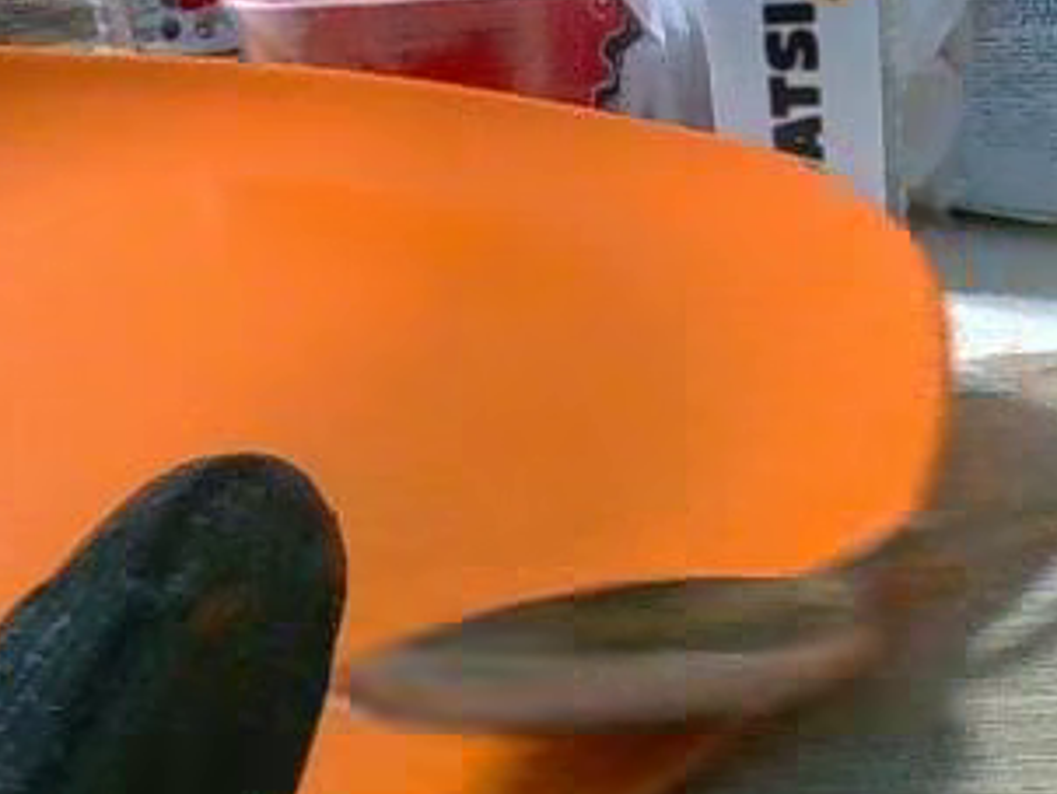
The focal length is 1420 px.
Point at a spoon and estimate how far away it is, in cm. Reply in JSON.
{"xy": [617, 648], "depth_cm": 15.4}
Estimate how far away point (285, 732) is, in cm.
9.0
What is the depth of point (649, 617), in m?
0.156
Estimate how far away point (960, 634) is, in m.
0.184
